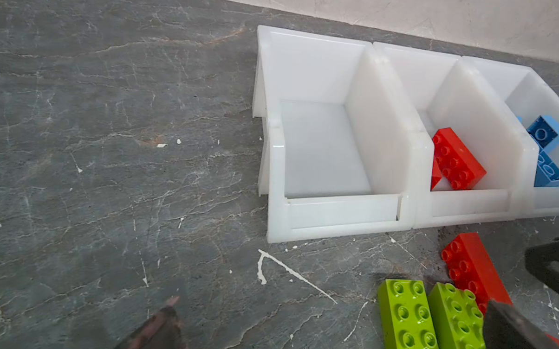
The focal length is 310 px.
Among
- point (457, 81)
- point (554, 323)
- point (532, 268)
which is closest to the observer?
point (532, 268)

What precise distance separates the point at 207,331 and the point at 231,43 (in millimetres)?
312

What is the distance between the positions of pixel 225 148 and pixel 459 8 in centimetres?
51.8

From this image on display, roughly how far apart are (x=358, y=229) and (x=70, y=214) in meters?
0.21

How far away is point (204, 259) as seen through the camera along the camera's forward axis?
0.798ft

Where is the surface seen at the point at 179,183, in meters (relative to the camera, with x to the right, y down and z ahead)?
(-0.078, 0.006, 0.276)

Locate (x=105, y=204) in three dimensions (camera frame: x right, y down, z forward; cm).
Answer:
(-12.4, 1.9, 26.0)

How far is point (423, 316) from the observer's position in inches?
8.45

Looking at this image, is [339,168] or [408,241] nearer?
[408,241]

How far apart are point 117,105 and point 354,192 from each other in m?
0.23

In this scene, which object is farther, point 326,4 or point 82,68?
point 326,4

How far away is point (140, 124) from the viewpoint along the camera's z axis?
307mm

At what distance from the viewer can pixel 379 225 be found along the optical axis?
0.24 metres

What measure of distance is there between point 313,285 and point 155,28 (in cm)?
33.4

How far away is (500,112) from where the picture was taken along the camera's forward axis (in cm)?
27.6

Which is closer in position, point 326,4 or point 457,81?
point 457,81

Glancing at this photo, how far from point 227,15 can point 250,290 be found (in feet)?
1.16

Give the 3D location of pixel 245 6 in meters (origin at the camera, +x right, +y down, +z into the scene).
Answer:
(-0.047, -0.234, 0.463)

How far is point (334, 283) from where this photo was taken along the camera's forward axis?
24.2 cm

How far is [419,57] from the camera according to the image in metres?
0.32

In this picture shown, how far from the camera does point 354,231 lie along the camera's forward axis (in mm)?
237

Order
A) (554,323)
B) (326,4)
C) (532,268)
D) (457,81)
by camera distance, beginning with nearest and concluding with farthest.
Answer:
1. (532,268)
2. (554,323)
3. (457,81)
4. (326,4)

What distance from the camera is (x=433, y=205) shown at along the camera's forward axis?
246 mm
